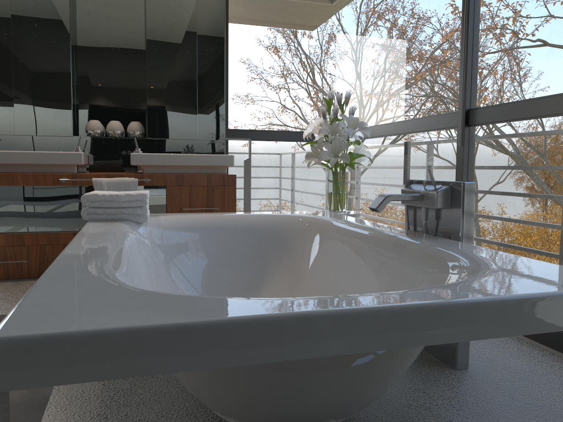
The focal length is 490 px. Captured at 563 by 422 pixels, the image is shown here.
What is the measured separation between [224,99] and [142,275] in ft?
7.73

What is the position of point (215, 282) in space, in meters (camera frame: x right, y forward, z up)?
(-0.34, 2.50, -0.39)

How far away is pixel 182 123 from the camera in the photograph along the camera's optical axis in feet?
12.9

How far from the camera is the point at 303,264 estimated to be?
2480 millimetres

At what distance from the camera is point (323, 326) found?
872mm

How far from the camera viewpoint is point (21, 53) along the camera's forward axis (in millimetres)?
3558

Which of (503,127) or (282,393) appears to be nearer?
(282,393)

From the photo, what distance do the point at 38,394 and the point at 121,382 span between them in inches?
10.4

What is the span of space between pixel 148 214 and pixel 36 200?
134cm

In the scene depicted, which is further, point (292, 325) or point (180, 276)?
point (180, 276)

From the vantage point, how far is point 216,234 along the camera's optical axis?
2.58m

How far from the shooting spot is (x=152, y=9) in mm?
3791

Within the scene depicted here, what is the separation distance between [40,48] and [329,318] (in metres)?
3.57

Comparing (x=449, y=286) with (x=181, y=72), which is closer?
(x=449, y=286)

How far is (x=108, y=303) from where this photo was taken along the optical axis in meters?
0.91

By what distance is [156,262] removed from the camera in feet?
7.61

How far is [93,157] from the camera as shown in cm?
377

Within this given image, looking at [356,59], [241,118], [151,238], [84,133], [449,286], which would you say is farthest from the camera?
[356,59]

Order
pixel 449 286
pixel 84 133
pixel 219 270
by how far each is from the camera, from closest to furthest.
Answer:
1. pixel 449 286
2. pixel 219 270
3. pixel 84 133

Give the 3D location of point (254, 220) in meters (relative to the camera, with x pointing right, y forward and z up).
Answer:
(-0.15, 2.66, -0.08)

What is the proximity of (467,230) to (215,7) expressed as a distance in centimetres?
299

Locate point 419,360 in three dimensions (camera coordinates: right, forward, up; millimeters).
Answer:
(550, 1947, -616)

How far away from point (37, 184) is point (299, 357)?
9.63ft
